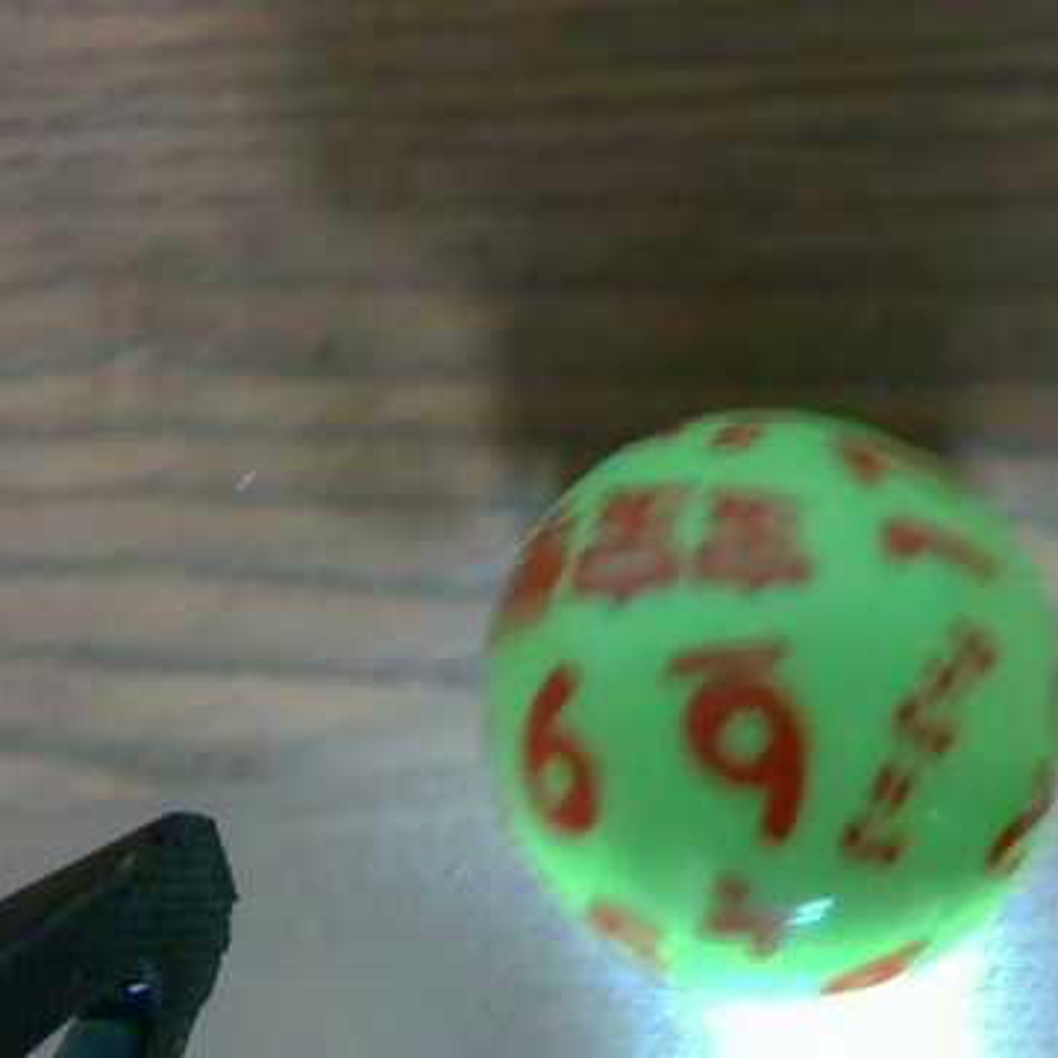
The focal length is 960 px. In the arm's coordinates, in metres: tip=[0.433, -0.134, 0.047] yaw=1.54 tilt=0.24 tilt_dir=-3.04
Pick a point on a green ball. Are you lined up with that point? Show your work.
Green ball: pixel (777, 656)
Going straight down, the gripper lands at: (652, 868)
Gap right in the picture ≈ 0.010 m
Gap up in the picture ≈ 0.024 m
Picture right, in the arm's axes = (cos(yaw), sin(yaw)) = (cos(1.54), sin(1.54)) = (0.031, 1.000)
Picture up, in the arm's axes = (-sin(yaw), cos(yaw)) = (-1.000, 0.031)
Move = gap right · picture right + gap up · picture up = 0.010 · (0.031, 1.000) + 0.024 · (-1.000, 0.031) = (-0.024, 0.011) m
Target = tip + move = (0.433, -0.134) + (-0.024, 0.011) = (0.409, -0.123) m
Length of the move = √((-0.024)² + 0.011²) = 0.026 m
Lined up (within 0.02 m)? 0.026 ≥ 0.02, so no
